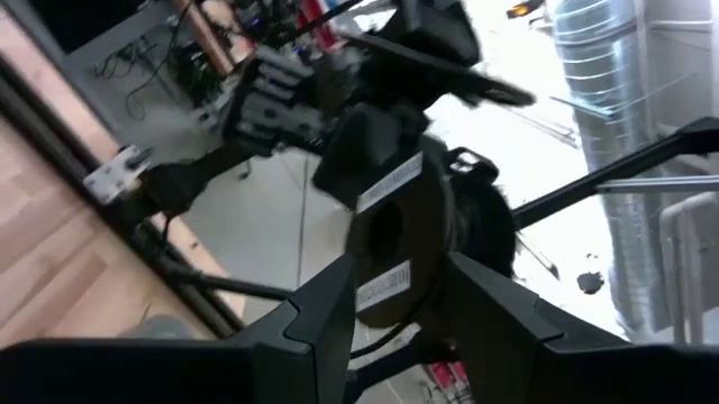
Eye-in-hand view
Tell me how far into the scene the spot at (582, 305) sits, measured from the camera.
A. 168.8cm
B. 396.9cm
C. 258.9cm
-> B. 396.9cm
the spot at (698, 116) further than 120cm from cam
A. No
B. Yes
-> B. Yes
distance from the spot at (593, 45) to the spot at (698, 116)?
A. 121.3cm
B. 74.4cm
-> B. 74.4cm
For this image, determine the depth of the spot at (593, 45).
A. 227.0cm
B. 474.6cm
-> A. 227.0cm
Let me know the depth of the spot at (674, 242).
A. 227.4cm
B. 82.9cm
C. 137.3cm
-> A. 227.4cm
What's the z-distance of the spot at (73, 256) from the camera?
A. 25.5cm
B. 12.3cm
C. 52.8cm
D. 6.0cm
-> C. 52.8cm
